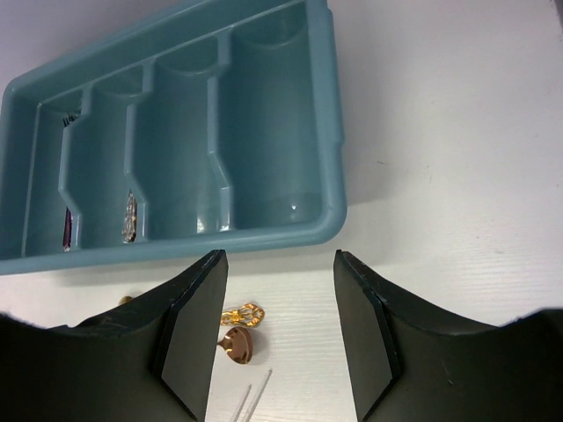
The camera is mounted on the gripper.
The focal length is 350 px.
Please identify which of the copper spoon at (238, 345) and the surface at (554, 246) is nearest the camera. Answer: The surface at (554, 246).
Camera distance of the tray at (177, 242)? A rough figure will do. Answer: 34 cm.
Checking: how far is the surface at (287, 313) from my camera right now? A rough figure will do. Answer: 38 cm.
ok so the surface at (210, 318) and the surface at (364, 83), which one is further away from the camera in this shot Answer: The surface at (364, 83).
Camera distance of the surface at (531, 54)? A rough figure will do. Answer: 32 cm.
